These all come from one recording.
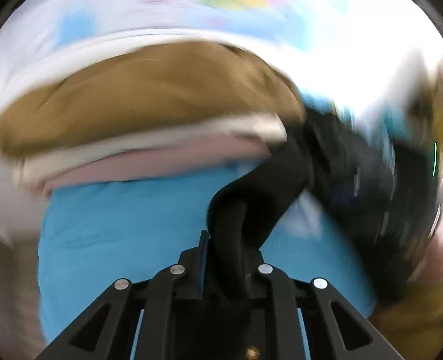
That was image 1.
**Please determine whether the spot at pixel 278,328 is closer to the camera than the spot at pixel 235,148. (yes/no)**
yes

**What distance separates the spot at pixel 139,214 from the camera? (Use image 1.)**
~18.2 centimeters

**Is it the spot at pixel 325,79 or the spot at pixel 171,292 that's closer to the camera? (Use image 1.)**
the spot at pixel 171,292

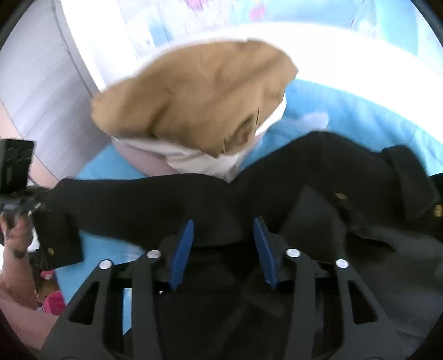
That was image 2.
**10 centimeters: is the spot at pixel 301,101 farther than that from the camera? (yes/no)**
yes

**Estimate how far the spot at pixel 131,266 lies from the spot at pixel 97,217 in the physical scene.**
~9.6 centimeters

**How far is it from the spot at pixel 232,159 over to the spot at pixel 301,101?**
~21.3 centimeters

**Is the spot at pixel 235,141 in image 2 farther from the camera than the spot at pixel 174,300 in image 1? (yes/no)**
yes

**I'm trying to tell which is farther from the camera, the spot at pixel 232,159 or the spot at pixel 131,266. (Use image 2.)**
the spot at pixel 232,159

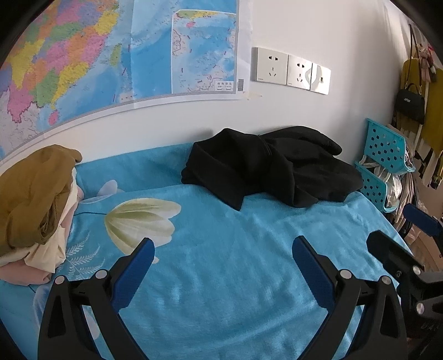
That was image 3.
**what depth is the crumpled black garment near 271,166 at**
~28.2 centimeters

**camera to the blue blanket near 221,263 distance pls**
~19.6 centimeters

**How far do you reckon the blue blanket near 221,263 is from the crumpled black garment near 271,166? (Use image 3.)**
~17.8 centimeters

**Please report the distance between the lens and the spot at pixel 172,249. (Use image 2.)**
~7.6 centimeters

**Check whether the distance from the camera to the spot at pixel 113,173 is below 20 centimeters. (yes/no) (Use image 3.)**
no

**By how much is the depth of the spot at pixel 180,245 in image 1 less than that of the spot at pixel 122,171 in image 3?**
14.7 centimeters

